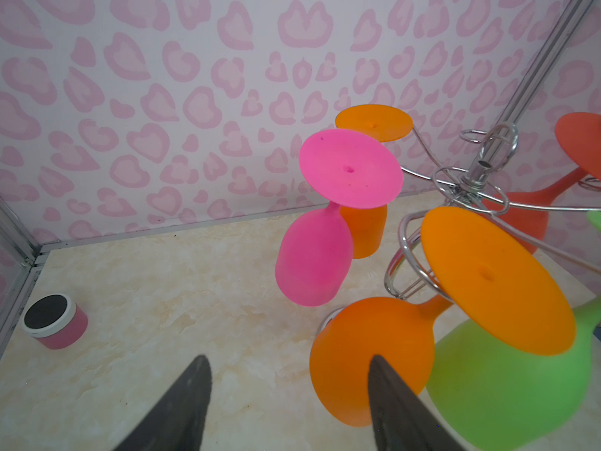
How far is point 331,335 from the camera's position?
0.216 metres

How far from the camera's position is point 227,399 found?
361 millimetres

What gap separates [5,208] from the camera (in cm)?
45.3

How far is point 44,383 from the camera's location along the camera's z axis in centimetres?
34.5

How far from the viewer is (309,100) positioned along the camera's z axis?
20.94 inches

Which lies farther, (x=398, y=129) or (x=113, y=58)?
(x=113, y=58)

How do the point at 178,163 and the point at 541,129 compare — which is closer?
the point at 178,163

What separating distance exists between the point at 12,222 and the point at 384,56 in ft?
2.650

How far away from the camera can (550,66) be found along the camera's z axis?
635 mm

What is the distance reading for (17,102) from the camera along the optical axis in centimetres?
37.3

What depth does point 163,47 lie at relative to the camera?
15.63 inches

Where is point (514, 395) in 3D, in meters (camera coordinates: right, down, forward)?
(0.145, 0.108, 0.180)

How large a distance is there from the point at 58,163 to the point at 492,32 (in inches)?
35.99

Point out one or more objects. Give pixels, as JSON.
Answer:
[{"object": "orange glass", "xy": [349, 342]}]

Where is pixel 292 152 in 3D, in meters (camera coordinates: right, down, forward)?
(-0.022, -0.161, 0.592)

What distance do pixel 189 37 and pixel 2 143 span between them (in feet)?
1.175

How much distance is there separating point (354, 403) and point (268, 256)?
37.8 cm

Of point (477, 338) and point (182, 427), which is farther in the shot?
point (477, 338)
